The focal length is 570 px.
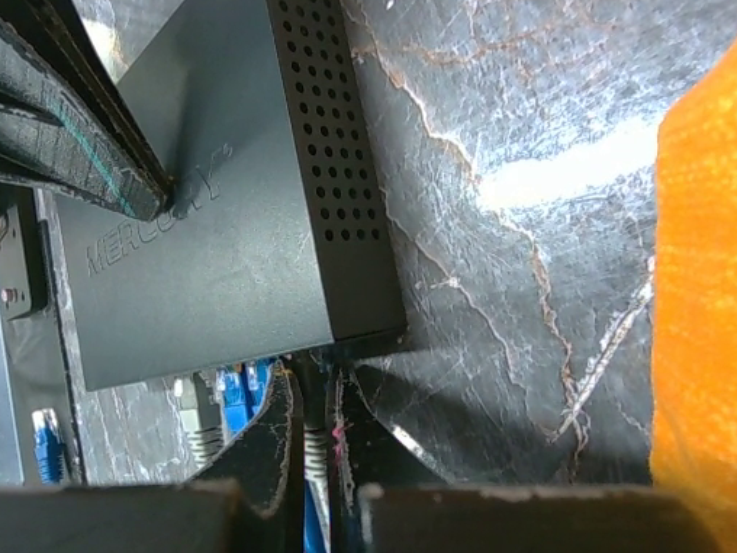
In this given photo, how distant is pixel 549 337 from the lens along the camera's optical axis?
11.5 cm

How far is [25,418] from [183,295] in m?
0.29

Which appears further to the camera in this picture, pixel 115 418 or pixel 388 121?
pixel 115 418

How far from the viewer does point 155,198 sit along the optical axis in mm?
160

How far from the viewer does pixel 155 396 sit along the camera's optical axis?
240mm

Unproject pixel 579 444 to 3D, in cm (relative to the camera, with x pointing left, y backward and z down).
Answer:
(-4.1, -11.2, 3.3)

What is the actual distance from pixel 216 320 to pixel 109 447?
0.18 meters

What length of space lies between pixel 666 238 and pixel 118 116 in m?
0.13

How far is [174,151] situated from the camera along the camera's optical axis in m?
0.16

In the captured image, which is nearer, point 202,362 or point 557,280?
point 557,280

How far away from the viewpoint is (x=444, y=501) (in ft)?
0.11

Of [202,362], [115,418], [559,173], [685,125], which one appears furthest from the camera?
[115,418]

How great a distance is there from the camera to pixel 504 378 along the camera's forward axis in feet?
0.40

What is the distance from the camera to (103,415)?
28.4 cm

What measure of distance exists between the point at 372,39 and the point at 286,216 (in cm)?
5.0

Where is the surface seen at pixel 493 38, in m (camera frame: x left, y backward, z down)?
(-0.025, -0.119, -0.048)

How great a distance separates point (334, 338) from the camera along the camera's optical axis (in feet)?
0.40

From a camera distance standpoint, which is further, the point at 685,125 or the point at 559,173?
the point at 559,173

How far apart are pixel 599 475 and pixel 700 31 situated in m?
0.08

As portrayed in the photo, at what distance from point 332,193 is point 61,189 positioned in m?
0.08

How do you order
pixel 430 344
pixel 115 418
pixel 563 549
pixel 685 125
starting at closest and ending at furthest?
pixel 563 549 < pixel 685 125 < pixel 430 344 < pixel 115 418

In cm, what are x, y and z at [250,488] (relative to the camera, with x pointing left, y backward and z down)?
(1.6, -7.3, 2.8)

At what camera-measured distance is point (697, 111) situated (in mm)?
67
